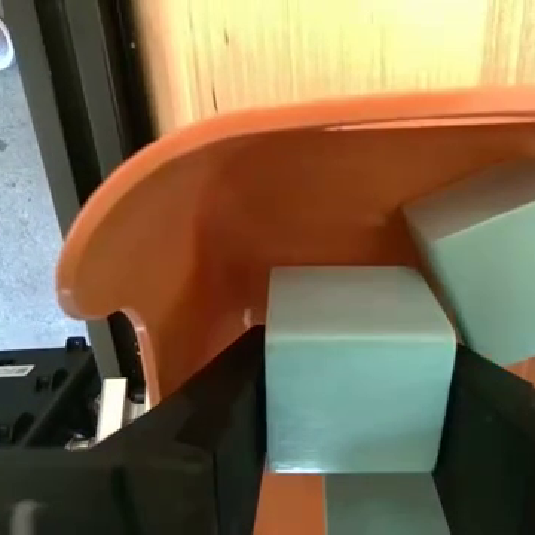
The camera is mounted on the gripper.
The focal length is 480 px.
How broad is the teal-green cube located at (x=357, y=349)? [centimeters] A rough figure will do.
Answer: 3 centimeters
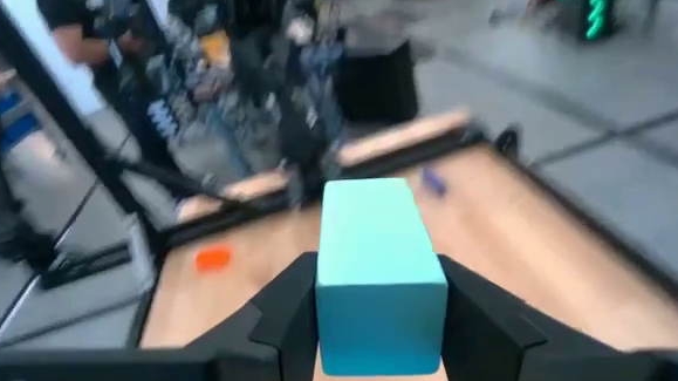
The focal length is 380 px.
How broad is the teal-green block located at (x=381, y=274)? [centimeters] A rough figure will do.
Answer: 3 centimeters
